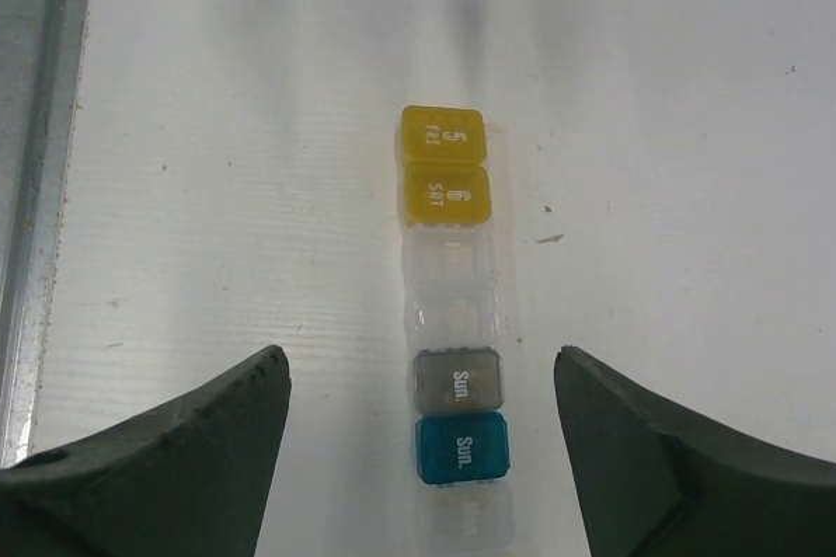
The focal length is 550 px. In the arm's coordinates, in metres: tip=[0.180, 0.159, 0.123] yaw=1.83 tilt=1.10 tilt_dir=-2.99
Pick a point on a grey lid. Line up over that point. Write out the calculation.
Grey lid: pixel (457, 375)
Going straight down, the gripper lands at: (375, 378)
Offset right in the picture ≈ 0.034 m
Offset up in the picture ≈ 0.000 m
Picture right, in the arm's axes = (cos(yaw), sin(yaw)) = (cos(1.83), sin(1.83)) = (-0.256, 0.967)
Picture up, in the arm's axes = (-sin(yaw), cos(yaw)) = (-0.967, -0.256)
Move = offset right * picture right + offset up * picture up = 0.034 * (-0.256, 0.967) + 0.000 * (-0.967, -0.256) = (-0.009, 0.033) m
Goal = tip + move = (0.180, 0.159) + (-0.009, 0.033) = (0.171, 0.192) m
Length of the move = sqrt((-0.009)^2 + 0.033^2) = 0.034 m
Already lined up (within 0.02 m)? 0.034 >= 0.02, so no
